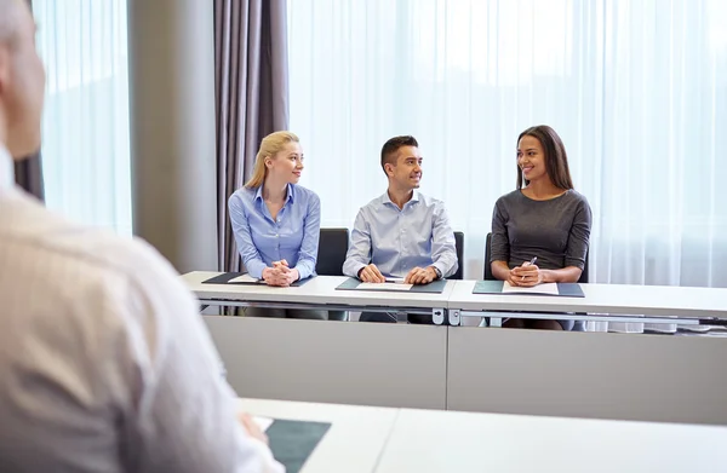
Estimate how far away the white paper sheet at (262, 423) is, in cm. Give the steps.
Opposite edges: (253, 420), (273, 420)
True span ≈ 3.6 cm
Span in the image = 273 − 253 = 20 px
Focal length ≈ 690 px
Distance from the camera = focal length × true span / span in the image = 690 × 3.6 / 20 = 124.2 cm
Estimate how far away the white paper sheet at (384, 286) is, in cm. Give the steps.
Opposite edges: (356, 286), (412, 287)
True span ≈ 22.1 cm
Span in the image = √((412 − 356)² + (287 − 286)²) = 56 px
Distance from the camera = focal length × true span / span in the image = 690 × 22.1 / 56 = 272.3 cm
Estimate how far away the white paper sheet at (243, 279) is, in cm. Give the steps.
Opposite edges: (227, 281), (263, 281)
True span ≈ 15.2 cm
Span in the image = 263 − 227 = 36 px
Distance from the camera = focal length × true span / span in the image = 690 × 15.2 / 36 = 291.3 cm
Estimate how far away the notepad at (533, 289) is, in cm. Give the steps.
Opposite edges: (502, 287), (558, 289)
True span ≈ 21.3 cm
Span in the image = √((558 − 502)² + (289 − 287)²) = 56 px
Distance from the camera = focal length × true span / span in the image = 690 × 21.3 / 56 = 262.4 cm
